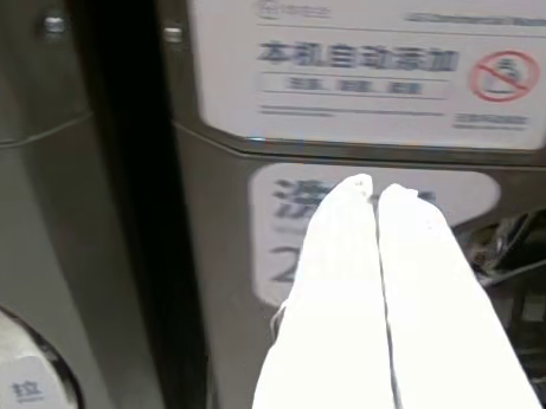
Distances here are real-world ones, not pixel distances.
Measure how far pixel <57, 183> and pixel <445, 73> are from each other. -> My estimate is 24.6 centimetres.
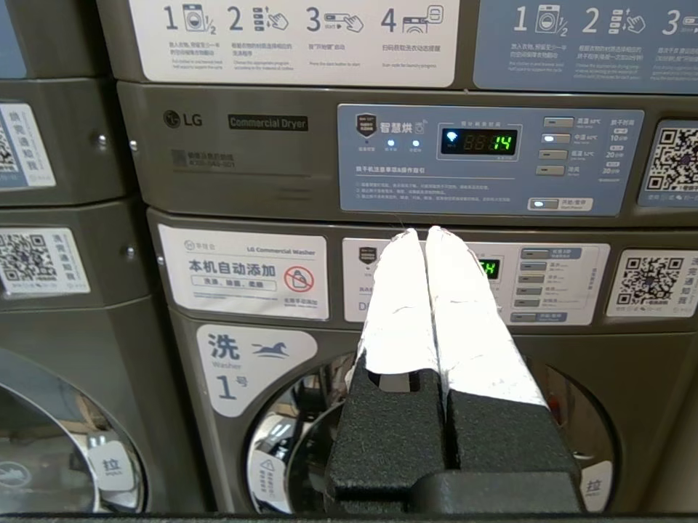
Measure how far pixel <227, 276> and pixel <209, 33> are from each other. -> My estimate is 24.1 centimetres.
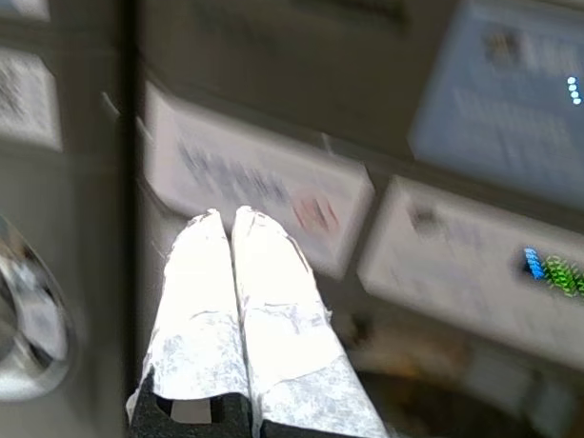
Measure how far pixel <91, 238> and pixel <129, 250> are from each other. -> My estimate is 5.1 centimetres.
